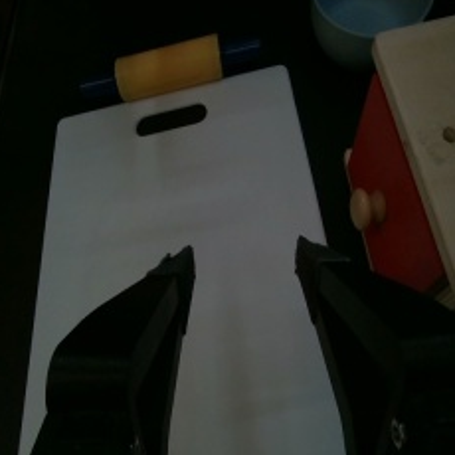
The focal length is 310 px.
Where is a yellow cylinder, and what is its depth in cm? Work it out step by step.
Pixel: (192, 62)
Opposite edges: (118, 81), (218, 56)
Span in pixels = √((218 - 118)² + (81 - 56)²) = 103 px
True span ≈ 10.6 cm
Distance = focal length × true span / span in pixels = 310 × 10.6 / 103 = 31.9 cm
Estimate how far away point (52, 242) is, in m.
0.301
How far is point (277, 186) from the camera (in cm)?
29.2
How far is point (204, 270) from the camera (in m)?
0.272
